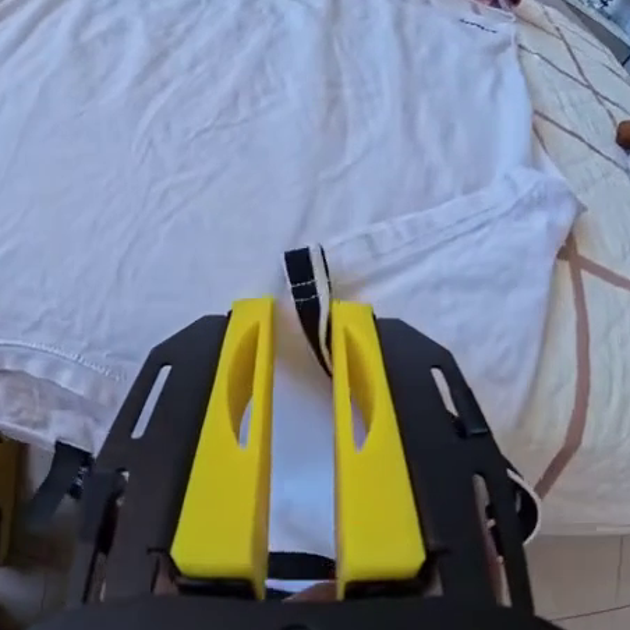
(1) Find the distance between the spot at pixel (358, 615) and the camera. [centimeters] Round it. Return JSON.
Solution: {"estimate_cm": 4}
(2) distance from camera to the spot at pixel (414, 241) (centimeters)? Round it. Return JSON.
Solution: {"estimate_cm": 22}
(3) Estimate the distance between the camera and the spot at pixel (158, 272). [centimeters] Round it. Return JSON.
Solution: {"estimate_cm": 18}
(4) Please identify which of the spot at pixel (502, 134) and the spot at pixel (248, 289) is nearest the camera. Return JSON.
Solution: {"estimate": "spot at pixel (248, 289)"}
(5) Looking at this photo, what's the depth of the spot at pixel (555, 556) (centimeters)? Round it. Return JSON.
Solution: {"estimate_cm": 76}
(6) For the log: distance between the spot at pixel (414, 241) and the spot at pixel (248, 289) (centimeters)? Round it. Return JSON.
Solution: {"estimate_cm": 10}
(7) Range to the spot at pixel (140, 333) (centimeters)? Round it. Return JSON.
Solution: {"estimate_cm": 18}
